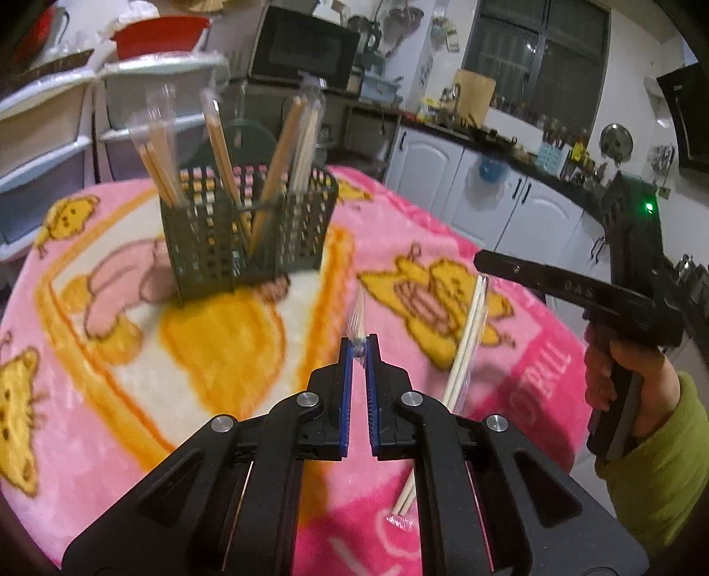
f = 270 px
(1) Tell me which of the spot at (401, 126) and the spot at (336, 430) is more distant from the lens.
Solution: spot at (401, 126)
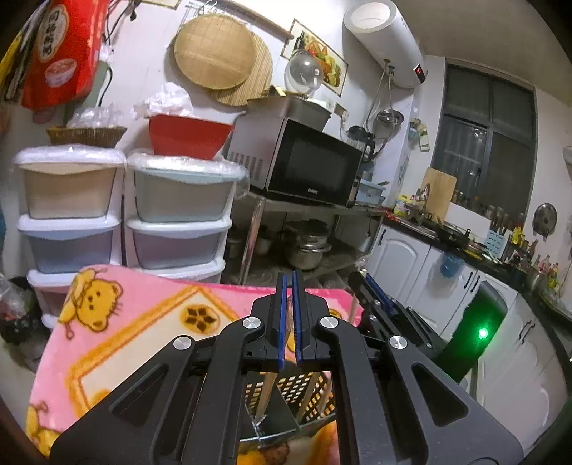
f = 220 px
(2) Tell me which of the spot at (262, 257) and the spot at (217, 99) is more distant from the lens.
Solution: spot at (262, 257)
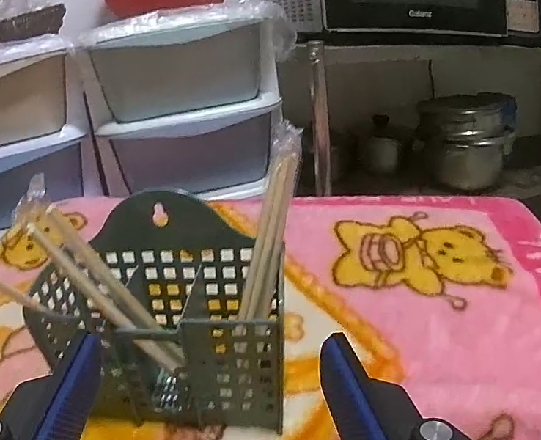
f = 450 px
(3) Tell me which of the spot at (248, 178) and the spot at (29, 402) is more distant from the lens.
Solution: spot at (248, 178)
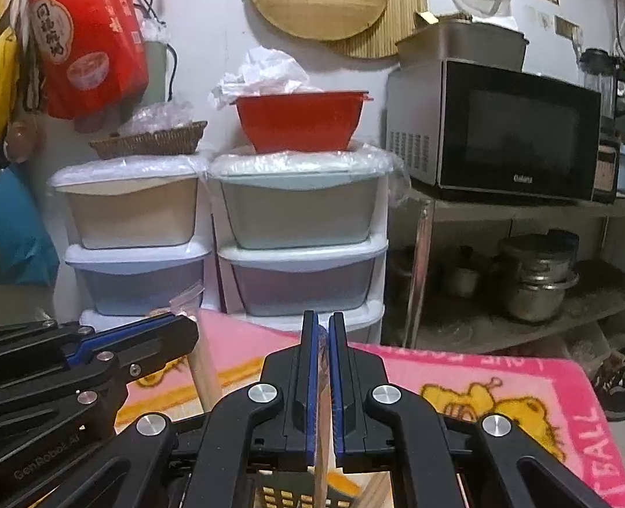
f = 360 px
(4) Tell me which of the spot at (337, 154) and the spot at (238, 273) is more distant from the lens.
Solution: spot at (238, 273)
